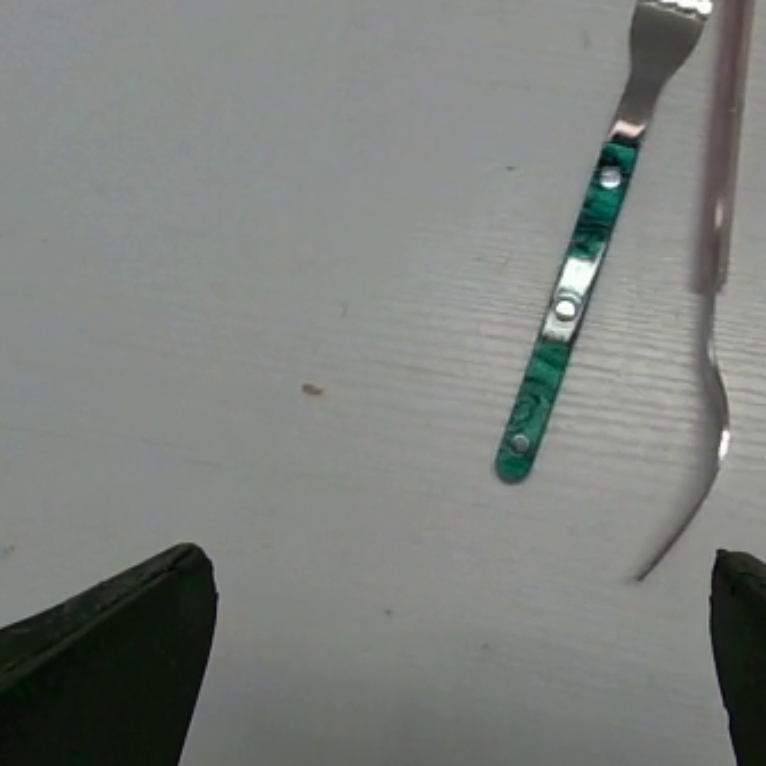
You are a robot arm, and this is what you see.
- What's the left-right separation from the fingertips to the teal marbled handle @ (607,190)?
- Right: 42 mm.
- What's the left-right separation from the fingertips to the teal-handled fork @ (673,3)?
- Right: 66 mm.
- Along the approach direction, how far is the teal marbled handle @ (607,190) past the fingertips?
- Roughly 174 mm.
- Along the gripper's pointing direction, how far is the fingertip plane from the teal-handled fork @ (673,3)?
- Roughly 234 mm.
